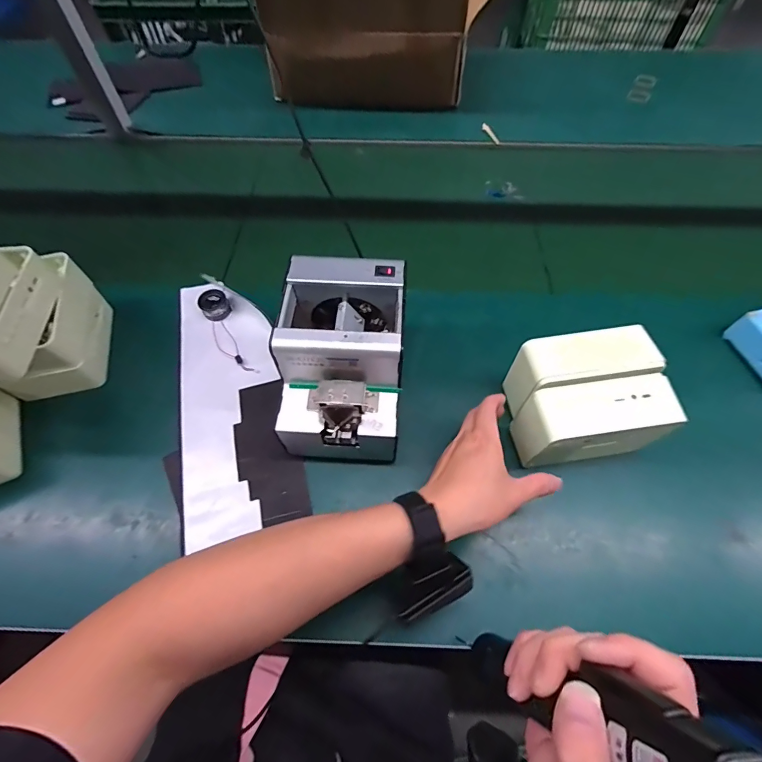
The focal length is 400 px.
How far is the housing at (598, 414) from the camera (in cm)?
42.4
